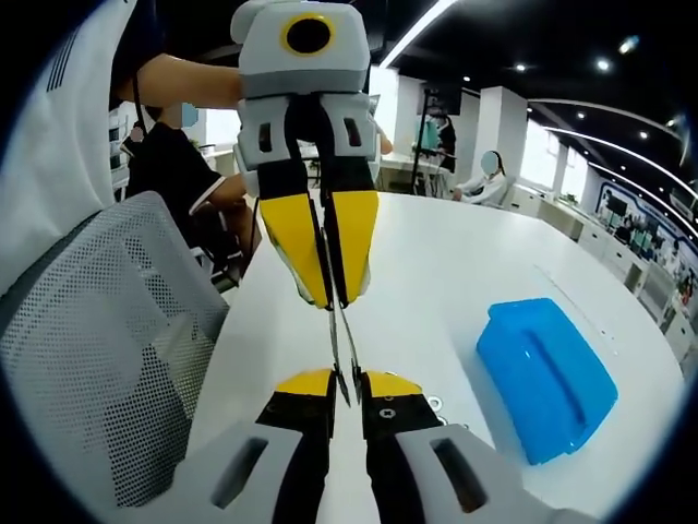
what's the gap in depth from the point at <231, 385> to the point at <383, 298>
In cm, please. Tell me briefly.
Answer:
12.0 cm behind.
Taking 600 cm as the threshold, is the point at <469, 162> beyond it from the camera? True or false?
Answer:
false
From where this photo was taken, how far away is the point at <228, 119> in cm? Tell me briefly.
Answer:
That's 337.3 cm.
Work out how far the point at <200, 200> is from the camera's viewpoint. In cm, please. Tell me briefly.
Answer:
52.5 cm.
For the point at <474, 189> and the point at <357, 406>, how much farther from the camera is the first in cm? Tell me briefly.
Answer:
174.4 cm, approximately.
